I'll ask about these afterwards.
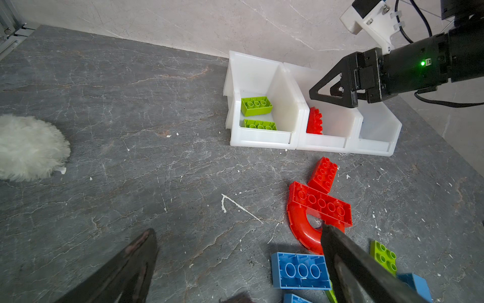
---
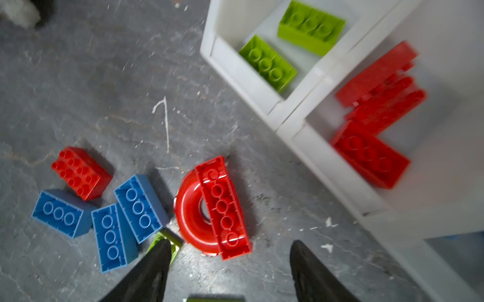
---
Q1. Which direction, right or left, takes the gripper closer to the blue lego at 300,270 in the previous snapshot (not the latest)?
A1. right

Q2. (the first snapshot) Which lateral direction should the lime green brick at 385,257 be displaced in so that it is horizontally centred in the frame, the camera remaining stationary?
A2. left

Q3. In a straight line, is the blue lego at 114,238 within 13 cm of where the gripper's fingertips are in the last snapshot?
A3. no

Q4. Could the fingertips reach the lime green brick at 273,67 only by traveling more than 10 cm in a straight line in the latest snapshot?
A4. yes

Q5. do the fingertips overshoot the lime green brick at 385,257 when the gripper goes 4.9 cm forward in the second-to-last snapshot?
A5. no

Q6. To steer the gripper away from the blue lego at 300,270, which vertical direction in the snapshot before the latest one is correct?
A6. up

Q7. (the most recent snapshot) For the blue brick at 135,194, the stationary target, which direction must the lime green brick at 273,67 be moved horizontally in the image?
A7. left

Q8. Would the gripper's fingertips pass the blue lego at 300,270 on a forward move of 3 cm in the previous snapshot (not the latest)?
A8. no

